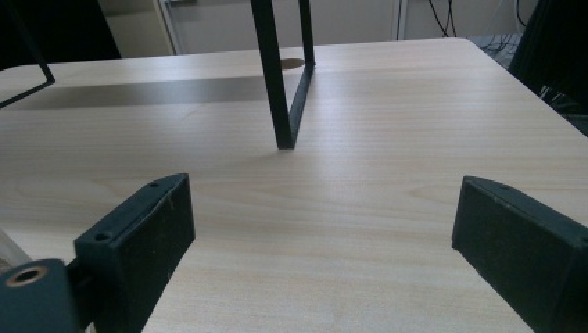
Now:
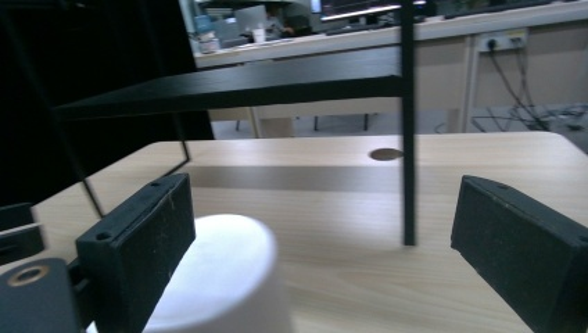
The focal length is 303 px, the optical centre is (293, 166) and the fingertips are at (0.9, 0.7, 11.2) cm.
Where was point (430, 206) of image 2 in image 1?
[323, 109]
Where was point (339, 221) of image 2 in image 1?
[211, 131]
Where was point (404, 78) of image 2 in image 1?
out of view
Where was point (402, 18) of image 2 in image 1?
out of view
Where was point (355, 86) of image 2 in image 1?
out of view
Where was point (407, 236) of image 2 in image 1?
[284, 140]
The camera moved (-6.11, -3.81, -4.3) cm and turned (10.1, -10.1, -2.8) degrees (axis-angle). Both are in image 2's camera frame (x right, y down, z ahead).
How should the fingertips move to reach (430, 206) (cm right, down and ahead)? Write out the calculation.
In image 1: (323, 109)
Lens distortion: small
Without the rotation = (323, 109) rotated by (-10.1, 10.1, 2.8) degrees = (379, 165)
Shift in x = 379 - 430 = -51 px
Pixels from centre = 379 - 293 = 86 px
Depth = (focal length × move right - pixels from centre × move ahead) / shift = (303 × (-6.11) - 86 × (-4.3)) / (-51) = (-1851.33 - (-369.8)) / (-51) = -1481.53 / (-51) = 29.0 cm
Right of the camera = (x - centre x) × depth / focal length = (430 - 293) × 29.0 / 303 = 13.1 cm
Down from the camera = (y - centre y) × depth / focal length = (206 - 166) × 29.0 / 303 = 3.8 cm
Offset = (right, down, depth) - fingertips = (13.1, 3.8, 29.0) - (0.9, 0.7, 11.2) = (12.2, 3.1, 17.8) cm
Between the fingers? no
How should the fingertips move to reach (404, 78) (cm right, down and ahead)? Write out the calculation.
In image 1: out of view, so can't triangulate
Depth by eye ≈ 19.0 cm
Right of the camera = (x - centre x) × depth / focal length = (404 - 293) × 19.0 / 303 = 7.0 cm
Down from the camera = (y - centre y) × depth / focal length = (78 - 166) × 19.0 / 303 = -5.5 cm
Offset = (right, down, depth) - fingertips = (7.0, -5.5, 19.0) - (0.9, 0.7, 11.2) = (6.1, -6.2, 7.8) cm
Between the fingers? no
